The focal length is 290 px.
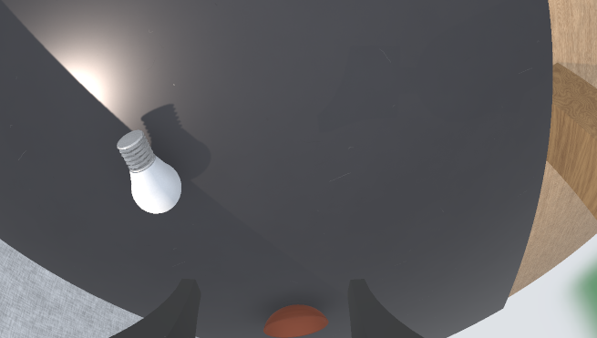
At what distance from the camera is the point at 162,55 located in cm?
12.5

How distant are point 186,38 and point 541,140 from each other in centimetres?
29.9

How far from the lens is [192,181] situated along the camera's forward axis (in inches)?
7.04

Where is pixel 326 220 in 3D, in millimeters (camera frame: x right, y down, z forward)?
(22, 41, 224)

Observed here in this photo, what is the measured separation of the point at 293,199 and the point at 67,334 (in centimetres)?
55.8

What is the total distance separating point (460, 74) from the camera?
6.13 inches

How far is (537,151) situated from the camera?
0.21 m

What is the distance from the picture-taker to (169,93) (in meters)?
0.14

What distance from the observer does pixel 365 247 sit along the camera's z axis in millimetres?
259

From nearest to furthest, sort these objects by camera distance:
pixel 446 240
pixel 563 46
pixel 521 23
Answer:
pixel 521 23 < pixel 446 240 < pixel 563 46

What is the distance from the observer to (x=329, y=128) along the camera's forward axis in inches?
6.68

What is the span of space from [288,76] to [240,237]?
0.14 metres

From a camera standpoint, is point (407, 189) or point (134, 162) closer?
point (134, 162)

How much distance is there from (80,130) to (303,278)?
238mm

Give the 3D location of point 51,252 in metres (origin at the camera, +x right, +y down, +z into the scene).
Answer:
(-0.245, 0.079, 0.203)

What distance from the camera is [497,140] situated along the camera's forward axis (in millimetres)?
197

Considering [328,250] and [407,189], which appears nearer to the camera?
[407,189]
